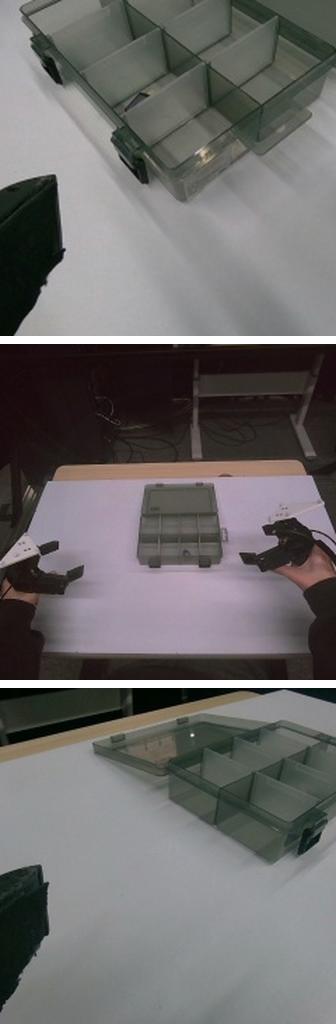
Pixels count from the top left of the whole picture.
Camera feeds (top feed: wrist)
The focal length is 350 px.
Which lies at the greater depth: the spot at x=194, y=73 or the spot at x=6, y=162? Tell me briefly. Probably the spot at x=6, y=162.
Which lies at the greater depth: the spot at x=61, y=84 or the spot at x=201, y=213? Tell me briefly. Probably the spot at x=61, y=84.
How far from the camera would you say the spot at x=322, y=162 is? Answer in a sentence. The depth is 8.3 in.
Depth of the spot at x=136, y=223 from the viewer? Answer in a sentence. It's about 8.3 in away.
What distance separates the spot at x=292, y=239 from the camera? Answer in a sentence. I'd estimate 7.5 in.
